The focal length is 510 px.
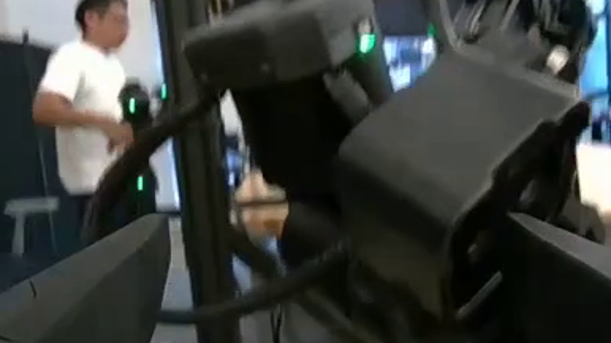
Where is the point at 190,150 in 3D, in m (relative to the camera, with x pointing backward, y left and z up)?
(-0.465, 0.104, 0.019)

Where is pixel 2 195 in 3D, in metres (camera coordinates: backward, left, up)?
(-2.732, 1.636, -0.128)

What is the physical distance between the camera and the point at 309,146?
6.51 inches

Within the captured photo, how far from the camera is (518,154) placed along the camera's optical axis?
0.100 m

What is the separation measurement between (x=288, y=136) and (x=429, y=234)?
72 millimetres

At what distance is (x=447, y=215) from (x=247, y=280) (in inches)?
16.20

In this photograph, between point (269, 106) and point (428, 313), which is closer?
point (428, 313)

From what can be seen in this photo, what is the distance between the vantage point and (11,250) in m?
2.574

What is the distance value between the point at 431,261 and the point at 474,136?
0.028 meters

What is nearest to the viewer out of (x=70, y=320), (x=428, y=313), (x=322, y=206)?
(x=70, y=320)

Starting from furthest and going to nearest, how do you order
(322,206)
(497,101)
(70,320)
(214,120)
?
(214,120) → (322,206) → (497,101) → (70,320)

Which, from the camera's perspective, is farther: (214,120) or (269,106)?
(214,120)

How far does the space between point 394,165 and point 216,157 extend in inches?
14.79

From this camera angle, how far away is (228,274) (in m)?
0.486

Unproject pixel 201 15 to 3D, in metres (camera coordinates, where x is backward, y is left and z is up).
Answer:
(-0.453, 0.093, 0.140)

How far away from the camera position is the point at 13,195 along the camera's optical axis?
280.4 centimetres

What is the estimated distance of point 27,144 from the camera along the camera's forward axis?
3005mm

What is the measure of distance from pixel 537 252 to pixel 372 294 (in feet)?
0.218

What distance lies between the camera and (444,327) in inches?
5.26

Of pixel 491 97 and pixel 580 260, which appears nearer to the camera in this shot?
pixel 580 260

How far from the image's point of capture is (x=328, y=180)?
0.553 feet

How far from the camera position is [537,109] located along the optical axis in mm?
103

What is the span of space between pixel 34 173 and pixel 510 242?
10.962ft
